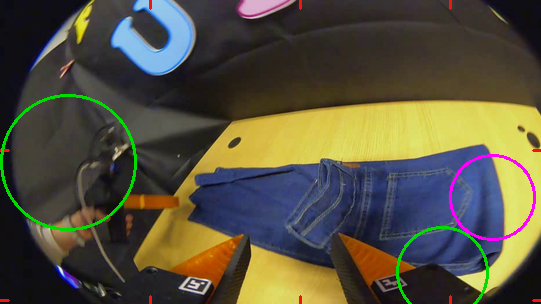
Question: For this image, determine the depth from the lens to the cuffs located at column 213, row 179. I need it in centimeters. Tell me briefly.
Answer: 48.4 centimetres, roughly.

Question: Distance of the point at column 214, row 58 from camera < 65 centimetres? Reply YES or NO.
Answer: YES

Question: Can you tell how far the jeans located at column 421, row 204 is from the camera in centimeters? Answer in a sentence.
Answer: The camera is 16.7 centimetres from the jeans located at column 421, row 204.

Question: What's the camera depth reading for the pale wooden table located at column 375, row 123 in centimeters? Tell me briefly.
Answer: The depth is 35.6 centimetres.

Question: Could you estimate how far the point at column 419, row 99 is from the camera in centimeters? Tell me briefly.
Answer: Somewhere near 31.2 centimetres.

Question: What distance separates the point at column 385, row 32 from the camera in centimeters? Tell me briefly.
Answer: About 20.7 centimetres.

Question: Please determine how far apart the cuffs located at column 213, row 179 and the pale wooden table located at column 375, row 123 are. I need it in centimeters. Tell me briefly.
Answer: Approximately 43.6 centimetres.

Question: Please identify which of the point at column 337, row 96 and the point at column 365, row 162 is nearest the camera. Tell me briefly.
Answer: The point at column 365, row 162 is closer.

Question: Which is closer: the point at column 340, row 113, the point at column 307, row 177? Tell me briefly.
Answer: the point at column 307, row 177

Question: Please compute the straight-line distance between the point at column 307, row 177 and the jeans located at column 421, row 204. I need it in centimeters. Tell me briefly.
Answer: Just about 21.0 centimetres.

